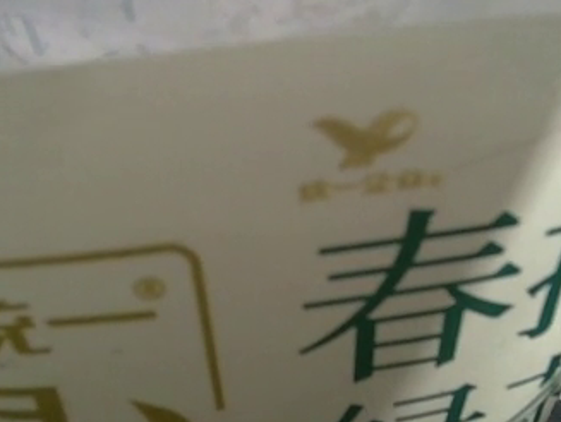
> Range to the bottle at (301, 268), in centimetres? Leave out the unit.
4.9
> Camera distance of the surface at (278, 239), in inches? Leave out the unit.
1.9
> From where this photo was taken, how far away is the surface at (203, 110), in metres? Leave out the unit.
0.043
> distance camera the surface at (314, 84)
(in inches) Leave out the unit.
1.7
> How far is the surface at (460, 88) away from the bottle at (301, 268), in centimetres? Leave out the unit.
1.7
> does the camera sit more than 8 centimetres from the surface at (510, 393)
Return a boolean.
false
